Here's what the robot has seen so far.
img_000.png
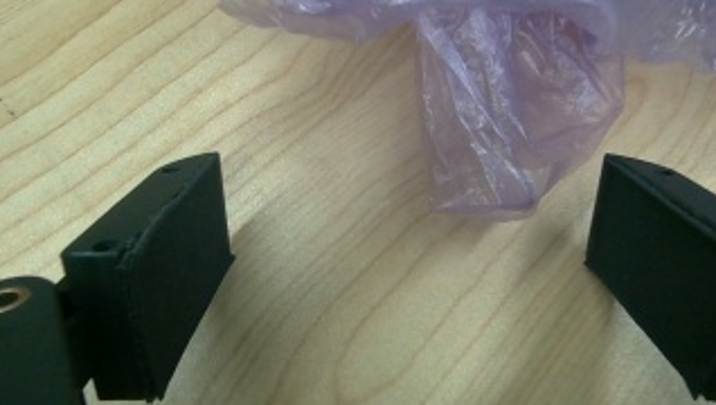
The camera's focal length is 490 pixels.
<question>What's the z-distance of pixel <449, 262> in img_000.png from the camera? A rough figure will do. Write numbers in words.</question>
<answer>ten centimetres</answer>
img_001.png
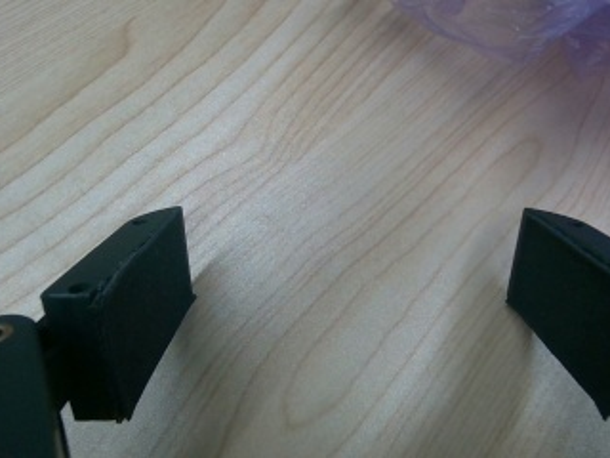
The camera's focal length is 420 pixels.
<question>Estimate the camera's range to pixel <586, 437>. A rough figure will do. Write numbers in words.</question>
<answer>nine centimetres</answer>
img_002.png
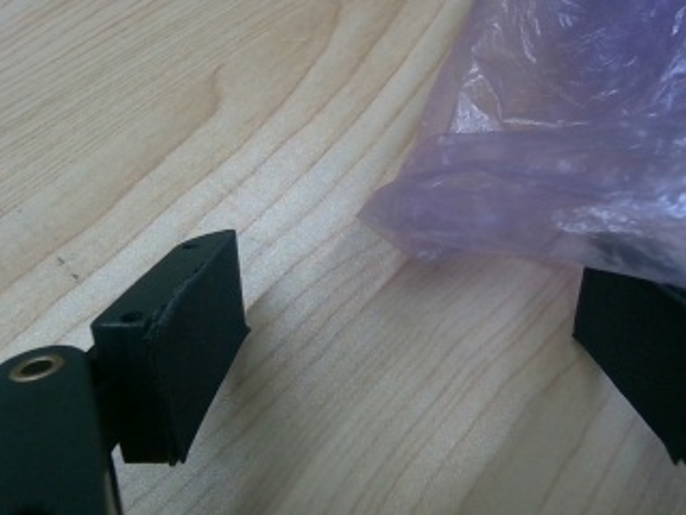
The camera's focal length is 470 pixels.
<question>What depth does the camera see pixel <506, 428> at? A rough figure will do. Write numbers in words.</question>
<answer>nine centimetres</answer>
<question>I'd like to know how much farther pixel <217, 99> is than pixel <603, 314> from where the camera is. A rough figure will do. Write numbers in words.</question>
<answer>six centimetres</answer>
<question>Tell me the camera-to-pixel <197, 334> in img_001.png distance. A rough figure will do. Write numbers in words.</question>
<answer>ten centimetres</answer>
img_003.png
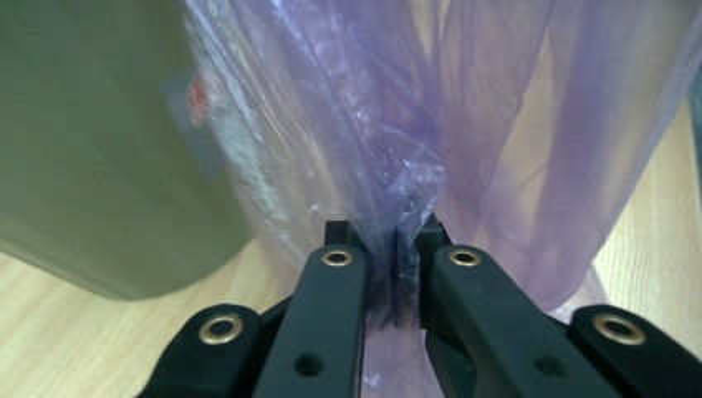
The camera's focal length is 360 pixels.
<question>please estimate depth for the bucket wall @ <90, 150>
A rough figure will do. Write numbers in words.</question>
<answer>thirteen centimetres</answer>
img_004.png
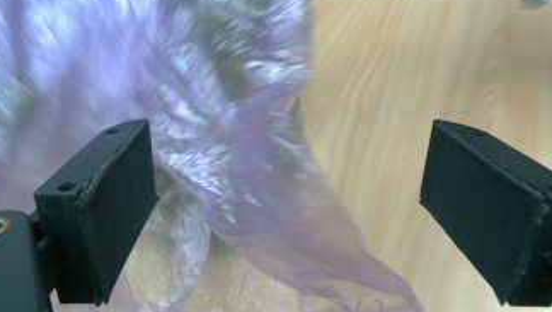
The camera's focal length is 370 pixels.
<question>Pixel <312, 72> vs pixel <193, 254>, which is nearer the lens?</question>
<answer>pixel <193, 254></answer>
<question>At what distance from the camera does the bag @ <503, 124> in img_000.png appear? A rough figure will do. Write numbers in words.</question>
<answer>eight centimetres</answer>
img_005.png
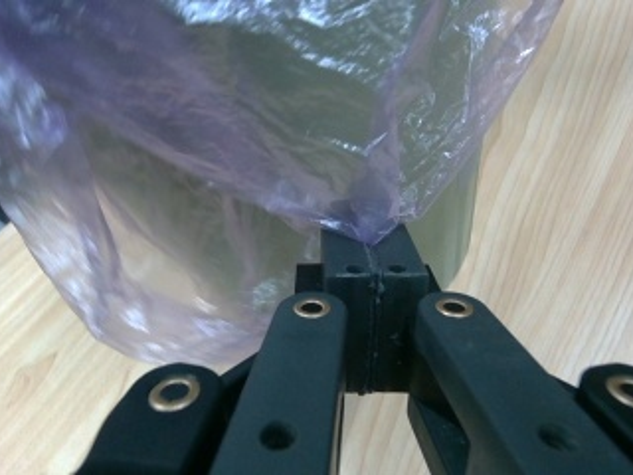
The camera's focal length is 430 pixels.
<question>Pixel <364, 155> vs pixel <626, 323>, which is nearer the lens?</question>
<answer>pixel <364, 155></answer>
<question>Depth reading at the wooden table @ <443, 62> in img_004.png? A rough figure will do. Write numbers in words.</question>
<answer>forty-one centimetres</answer>
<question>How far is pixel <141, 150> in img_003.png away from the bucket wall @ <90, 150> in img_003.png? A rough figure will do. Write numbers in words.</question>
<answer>two centimetres</answer>
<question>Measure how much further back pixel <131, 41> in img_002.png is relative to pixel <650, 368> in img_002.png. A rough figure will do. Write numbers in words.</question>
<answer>eight centimetres</answer>
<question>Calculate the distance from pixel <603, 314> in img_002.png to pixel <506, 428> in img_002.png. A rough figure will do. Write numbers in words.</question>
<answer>three centimetres</answer>
